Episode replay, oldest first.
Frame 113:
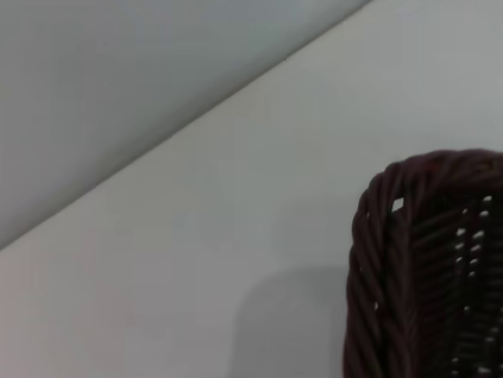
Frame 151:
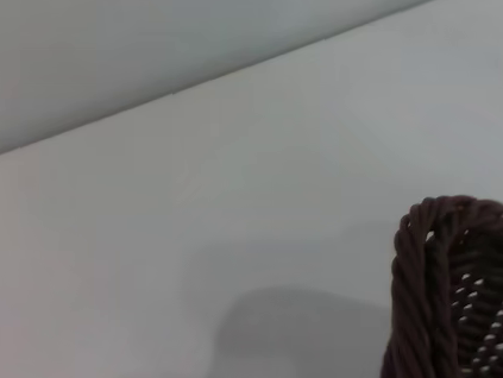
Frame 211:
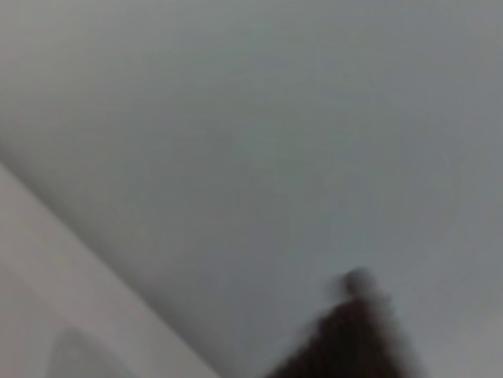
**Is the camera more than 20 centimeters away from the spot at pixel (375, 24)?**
yes

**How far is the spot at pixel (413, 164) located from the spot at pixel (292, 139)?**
6.7 centimeters

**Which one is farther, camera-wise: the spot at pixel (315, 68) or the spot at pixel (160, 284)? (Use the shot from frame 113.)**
the spot at pixel (315, 68)

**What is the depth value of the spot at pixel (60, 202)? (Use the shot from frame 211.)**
37.9 centimeters

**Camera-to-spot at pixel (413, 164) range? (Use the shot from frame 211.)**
39.0 centimeters

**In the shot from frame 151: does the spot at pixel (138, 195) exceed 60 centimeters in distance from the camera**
no

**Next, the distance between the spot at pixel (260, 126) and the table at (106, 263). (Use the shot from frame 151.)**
12.2 centimeters

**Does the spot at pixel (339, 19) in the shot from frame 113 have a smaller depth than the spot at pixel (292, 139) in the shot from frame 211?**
no

